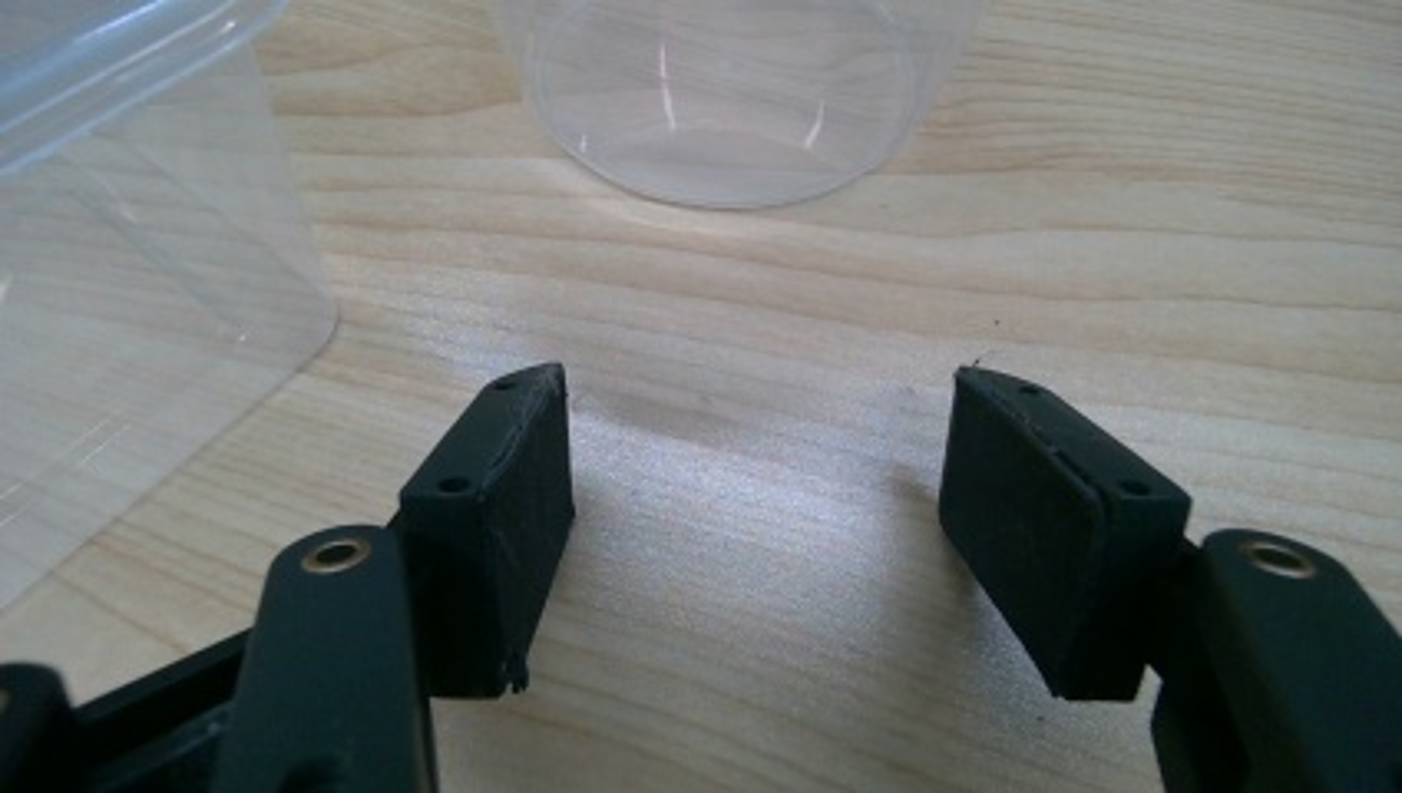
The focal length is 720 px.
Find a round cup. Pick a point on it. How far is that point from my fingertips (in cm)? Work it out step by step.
Where the fingertips would meet: pixel (756, 438), depth ~ 11.2 cm
Round cup: pixel (732, 104), depth ~ 15.2 cm
Ahead = object depth - fingertip depth = 15.2 - 11.2 = 4.0 cm
Right of the fingertips ~ -0.2 cm
Down from the fingertips ~ -6.8 cm
Straight-line distance = sqrt(ahead**2 + right**2 + down**2) = sqrt(4.0**2 + (-0.2)**2 + (-6.8)**2) = 7.9 cm
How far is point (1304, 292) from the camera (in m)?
0.130
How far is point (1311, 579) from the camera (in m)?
0.060
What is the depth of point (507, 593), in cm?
7.0
